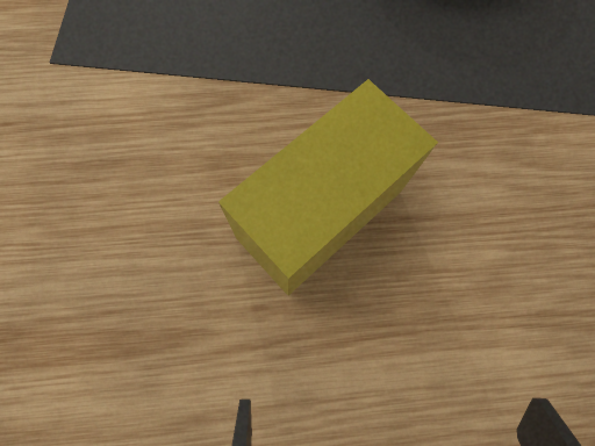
What's the camera's distance to the block at (325, 185)? Give it in mm.
Answer:
207
camera to the surface at (188, 34) distance pls
Give it in mm.
Answer:
319
What distance is the surface at (269, 214) from the camera at? Give it in mm.
Answer:
202
